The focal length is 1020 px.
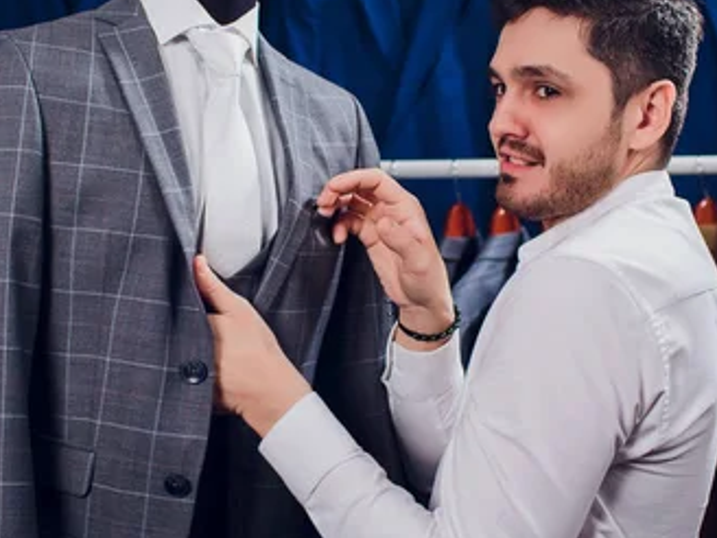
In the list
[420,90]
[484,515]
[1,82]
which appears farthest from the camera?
[420,90]

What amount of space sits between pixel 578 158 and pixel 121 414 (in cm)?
56

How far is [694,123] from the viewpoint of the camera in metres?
2.15

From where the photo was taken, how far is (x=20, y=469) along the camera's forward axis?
1063 millimetres

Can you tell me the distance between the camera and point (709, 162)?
157 cm

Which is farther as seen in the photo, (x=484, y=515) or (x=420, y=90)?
(x=420, y=90)

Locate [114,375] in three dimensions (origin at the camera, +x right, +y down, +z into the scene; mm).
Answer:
(-269, 117, 1124)

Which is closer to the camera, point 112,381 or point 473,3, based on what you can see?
point 112,381

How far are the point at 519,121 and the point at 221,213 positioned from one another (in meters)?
0.37

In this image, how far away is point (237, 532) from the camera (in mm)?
1221

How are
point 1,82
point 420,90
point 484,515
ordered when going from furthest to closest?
point 420,90, point 1,82, point 484,515

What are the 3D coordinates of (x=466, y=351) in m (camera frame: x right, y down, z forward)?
(0.17, 0.13, 1.62)

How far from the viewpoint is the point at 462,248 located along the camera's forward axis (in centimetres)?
169

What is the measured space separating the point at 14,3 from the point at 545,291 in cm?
148

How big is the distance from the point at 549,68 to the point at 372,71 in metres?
1.09

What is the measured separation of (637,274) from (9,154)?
0.66 m

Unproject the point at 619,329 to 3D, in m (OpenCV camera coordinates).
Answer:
(0.24, 0.05, 0.94)

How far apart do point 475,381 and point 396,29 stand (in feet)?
4.20

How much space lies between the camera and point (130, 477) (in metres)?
1.12

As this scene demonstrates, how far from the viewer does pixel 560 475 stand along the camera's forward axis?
3.03ft

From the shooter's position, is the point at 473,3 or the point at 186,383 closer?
the point at 186,383

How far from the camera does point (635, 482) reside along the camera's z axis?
3.40 feet

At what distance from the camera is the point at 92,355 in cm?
113
